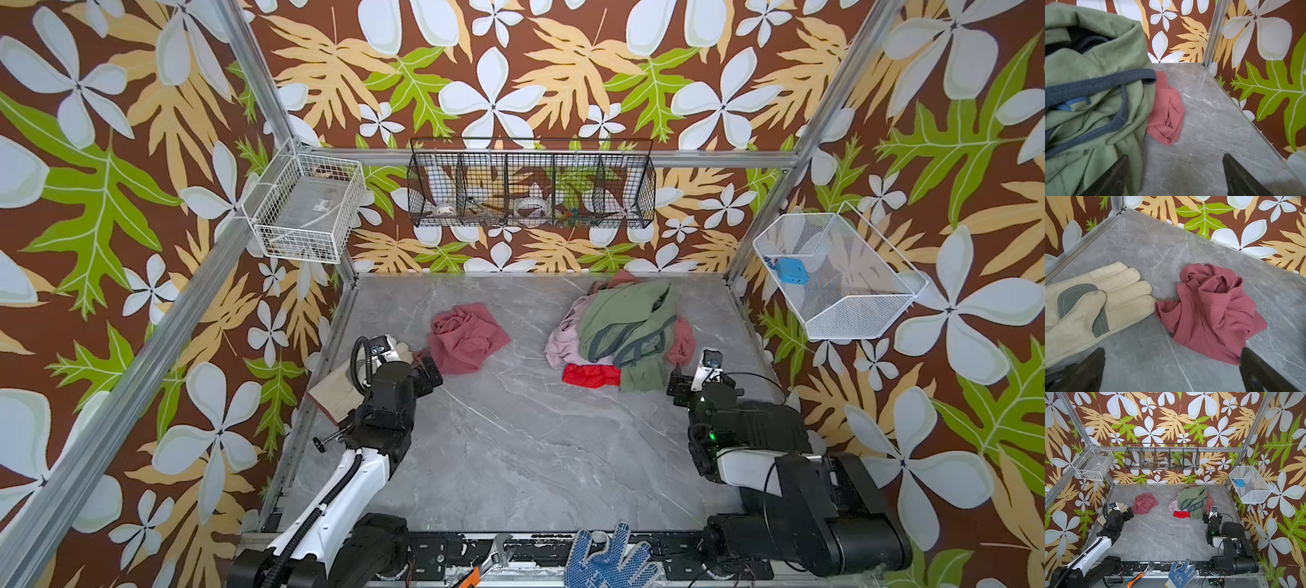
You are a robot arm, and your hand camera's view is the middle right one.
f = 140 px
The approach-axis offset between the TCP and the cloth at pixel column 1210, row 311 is 4.8 inches.
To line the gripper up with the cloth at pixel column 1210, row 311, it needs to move 2.6 inches right.
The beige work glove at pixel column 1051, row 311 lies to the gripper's left.
